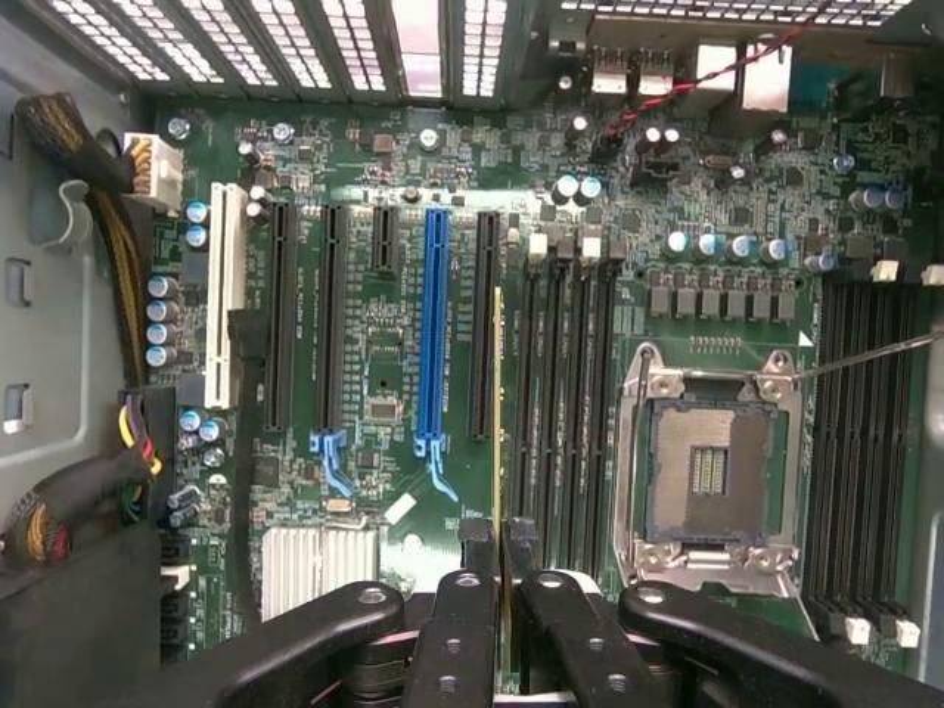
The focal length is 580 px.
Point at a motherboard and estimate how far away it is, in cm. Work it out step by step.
Pixel: (516, 328)
Edge pixels: (153, 377), (816, 385)
Span in pixels = sqrt((816 - 153)^2 + (385 - 377)^2) = 663 px
True span ≈ 27.3 cm
Distance from the camera = focal length * true span / span in pixels = 580 * 27.3 / 663 = 23.9 cm
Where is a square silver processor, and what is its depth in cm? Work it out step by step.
Pixel: (710, 446)
Edge pixels: (708, 541), (714, 401)
Span in pixels = sqrt((714 - 708)^2 + (541 - 401)^2) = 140 px
True span ≈ 5.8 cm
Distance from the camera = focal length * true span / span in pixels = 580 * 5.8 / 140 = 24.0 cm
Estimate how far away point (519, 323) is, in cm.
23.6
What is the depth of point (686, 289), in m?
0.23
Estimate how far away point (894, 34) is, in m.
0.20
